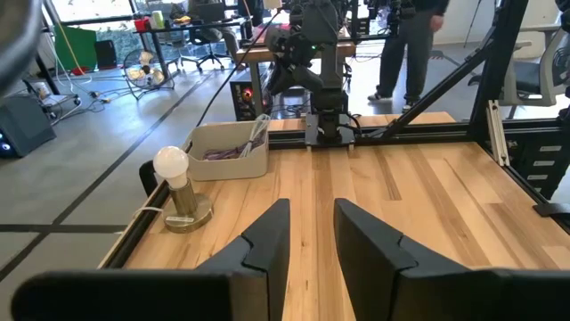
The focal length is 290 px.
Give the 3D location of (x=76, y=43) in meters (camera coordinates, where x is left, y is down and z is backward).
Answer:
(3.299, -1.876, -4.466)

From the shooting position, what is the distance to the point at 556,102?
1661mm

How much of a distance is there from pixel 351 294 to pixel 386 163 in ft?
2.014

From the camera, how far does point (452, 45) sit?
461.6cm

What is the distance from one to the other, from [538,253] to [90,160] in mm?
3114

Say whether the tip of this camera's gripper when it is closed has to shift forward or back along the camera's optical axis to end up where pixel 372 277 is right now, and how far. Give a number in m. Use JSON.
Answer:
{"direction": "back", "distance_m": 0.040}

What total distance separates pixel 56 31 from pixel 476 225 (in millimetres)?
5809

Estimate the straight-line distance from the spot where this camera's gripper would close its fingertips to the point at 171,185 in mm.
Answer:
460

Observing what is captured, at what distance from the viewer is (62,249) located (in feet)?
5.610

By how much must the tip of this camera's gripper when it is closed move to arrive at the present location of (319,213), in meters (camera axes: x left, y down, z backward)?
(-0.051, 0.076, -0.436)

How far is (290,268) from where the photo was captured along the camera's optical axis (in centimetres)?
44.8

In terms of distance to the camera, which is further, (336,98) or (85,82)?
(85,82)

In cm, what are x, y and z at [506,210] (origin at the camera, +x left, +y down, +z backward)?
(-38.9, 8.4, -50.6)

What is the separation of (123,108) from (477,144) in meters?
4.045

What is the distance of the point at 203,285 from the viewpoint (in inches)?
1.38

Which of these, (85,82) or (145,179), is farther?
(85,82)

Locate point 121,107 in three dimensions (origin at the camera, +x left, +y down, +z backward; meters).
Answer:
(2.172, -0.732, -3.764)

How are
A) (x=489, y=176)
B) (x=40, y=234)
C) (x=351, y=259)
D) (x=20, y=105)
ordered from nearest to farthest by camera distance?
(x=351, y=259)
(x=489, y=176)
(x=40, y=234)
(x=20, y=105)

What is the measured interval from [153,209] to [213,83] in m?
3.966

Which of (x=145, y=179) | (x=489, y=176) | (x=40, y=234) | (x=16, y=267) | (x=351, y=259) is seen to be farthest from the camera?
(x=40, y=234)

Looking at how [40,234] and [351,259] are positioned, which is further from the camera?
[40,234]

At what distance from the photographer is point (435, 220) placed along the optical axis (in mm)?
503

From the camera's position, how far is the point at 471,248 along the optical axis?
0.448m

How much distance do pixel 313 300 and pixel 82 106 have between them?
14.665 feet

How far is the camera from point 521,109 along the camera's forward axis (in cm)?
181.8

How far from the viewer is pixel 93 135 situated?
311.8 cm

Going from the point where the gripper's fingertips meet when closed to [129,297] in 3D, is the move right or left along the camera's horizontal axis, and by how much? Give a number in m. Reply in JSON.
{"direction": "left", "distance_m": 0.030}
